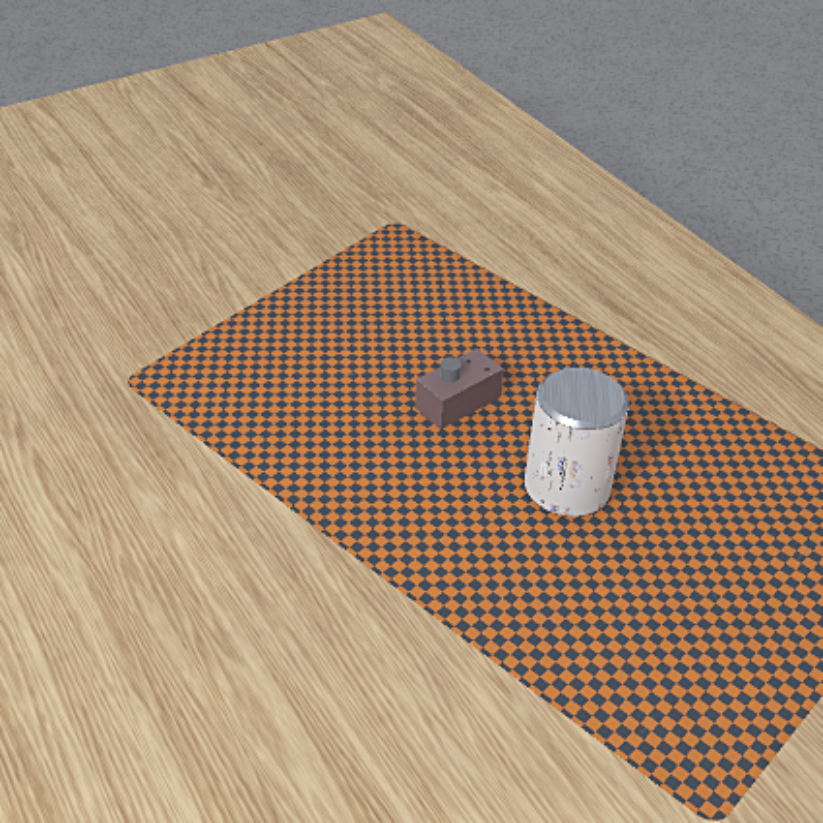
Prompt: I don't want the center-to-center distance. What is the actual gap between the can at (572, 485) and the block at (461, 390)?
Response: roughly 8.4 cm

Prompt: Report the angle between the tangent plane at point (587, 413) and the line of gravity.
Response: roughly 88°

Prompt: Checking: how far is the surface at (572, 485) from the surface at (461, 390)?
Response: roughly 14.8 cm

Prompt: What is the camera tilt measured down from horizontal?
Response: roughly 43°

